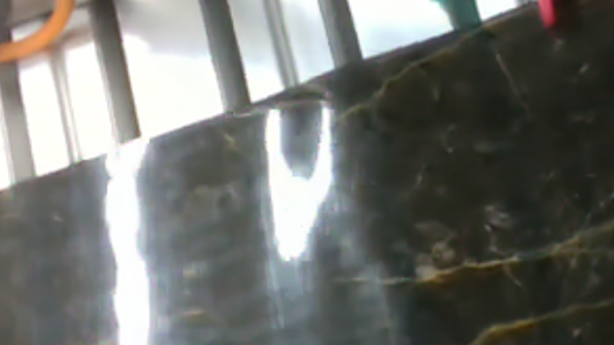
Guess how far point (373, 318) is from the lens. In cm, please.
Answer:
~28.6cm
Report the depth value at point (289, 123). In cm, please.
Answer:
~30.7cm
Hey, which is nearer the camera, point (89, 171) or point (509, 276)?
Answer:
Point (509, 276)
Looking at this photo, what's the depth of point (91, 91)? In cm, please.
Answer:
~33.5cm
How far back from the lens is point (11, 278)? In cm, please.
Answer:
~33.1cm
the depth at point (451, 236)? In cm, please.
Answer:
~28.3cm
